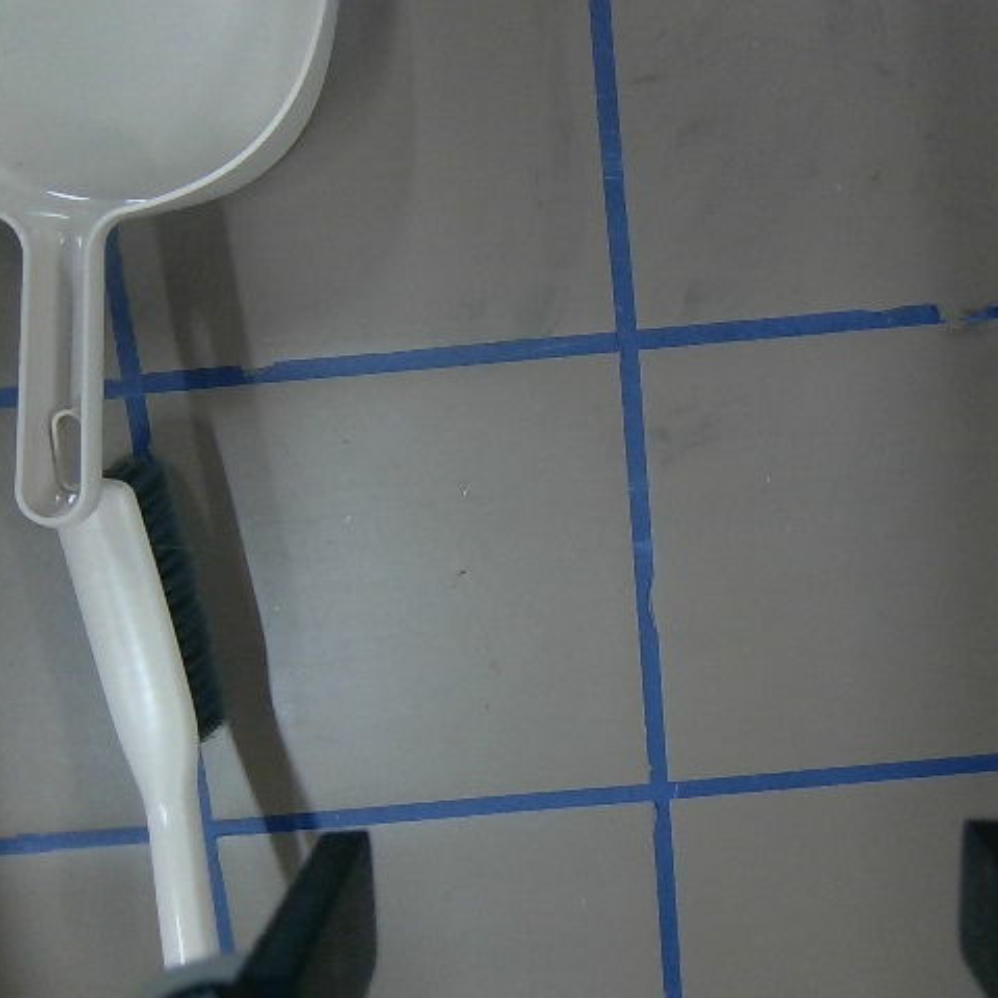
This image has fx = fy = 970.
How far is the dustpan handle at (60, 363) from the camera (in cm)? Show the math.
True span ≈ 12.9 cm
Endpoints: (57, 525), (64, 228)
Span in pixels = √((64 − 57)² + (525 − 228)²) = 297 px
Depth = focal length × true span / span in pixels = 970 × 12.9 / 297 = 42.1 cm
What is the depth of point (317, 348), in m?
0.477
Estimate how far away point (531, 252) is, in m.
0.469
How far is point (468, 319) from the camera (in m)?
0.475
